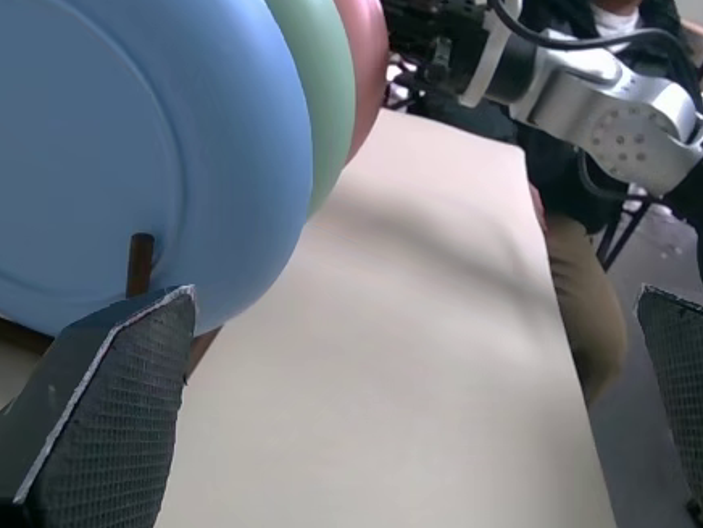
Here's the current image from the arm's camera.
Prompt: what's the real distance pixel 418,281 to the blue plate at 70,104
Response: 10.7 inches.

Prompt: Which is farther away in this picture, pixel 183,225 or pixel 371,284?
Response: Pixel 371,284.

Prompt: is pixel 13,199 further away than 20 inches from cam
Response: Nope.

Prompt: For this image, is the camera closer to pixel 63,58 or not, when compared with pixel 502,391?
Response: Yep.

